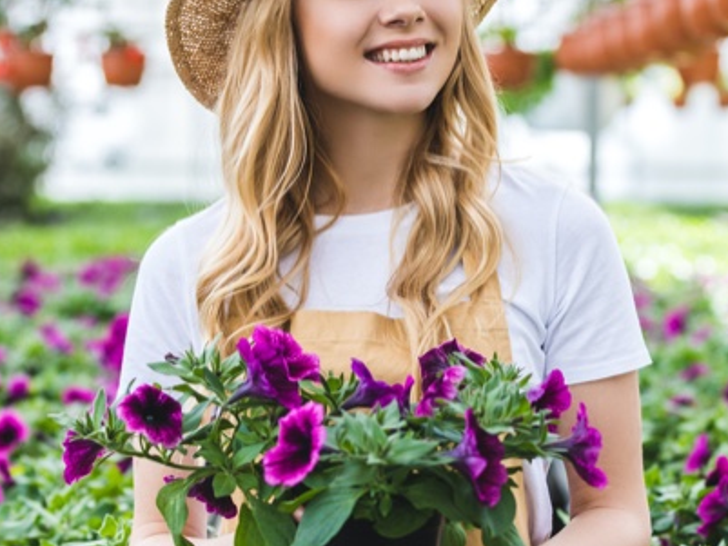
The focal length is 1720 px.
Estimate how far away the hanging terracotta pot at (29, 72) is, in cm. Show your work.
Edges: (7, 68), (52, 68)
Physical span ≈ 24.9 cm
Apparent span = 52 - 7 = 45 px
Depth = focal length · physical span / apparent span = 1720 · 24.9 / 45 = 951.7 cm
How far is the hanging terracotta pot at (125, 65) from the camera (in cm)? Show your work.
Edges: (123, 42), (123, 88)
Physical span ≈ 27.3 cm
Apparent span = 88 - 42 = 46 px
Depth = focal length · physical span / apparent span = 1720 · 27.3 / 46 = 1020.8 cm
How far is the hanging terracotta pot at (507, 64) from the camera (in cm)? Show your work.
Edges: (486, 61), (536, 61)
Physical span ≈ 28.0 cm
Apparent span = 536 - 486 = 50 px
Depth = focal length · physical span / apparent span = 1720 · 28.0 / 50 = 963.2 cm
